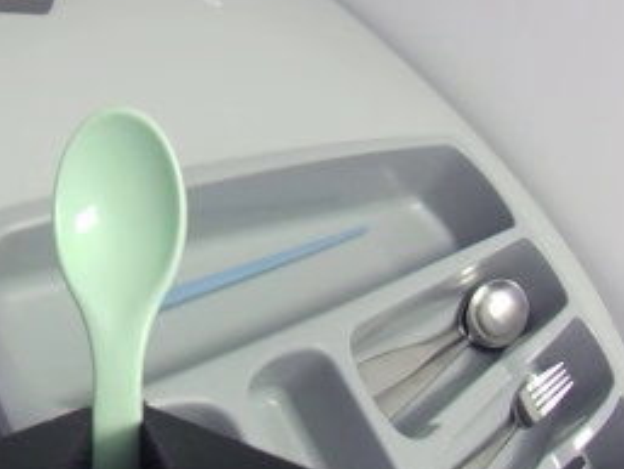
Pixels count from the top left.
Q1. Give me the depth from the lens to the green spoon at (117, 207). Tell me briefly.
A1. Depth: 9.9 cm.

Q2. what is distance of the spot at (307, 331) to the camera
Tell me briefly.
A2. Around 21.5 cm.

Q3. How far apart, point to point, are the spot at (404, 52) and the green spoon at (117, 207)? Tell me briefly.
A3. Somewhere around 66.6 cm.

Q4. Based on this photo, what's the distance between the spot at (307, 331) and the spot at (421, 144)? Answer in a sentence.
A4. I get 19.8 cm.

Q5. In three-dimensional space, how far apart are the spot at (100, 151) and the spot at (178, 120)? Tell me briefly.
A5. Approximately 24.6 cm.

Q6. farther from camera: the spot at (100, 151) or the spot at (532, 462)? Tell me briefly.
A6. the spot at (532, 462)

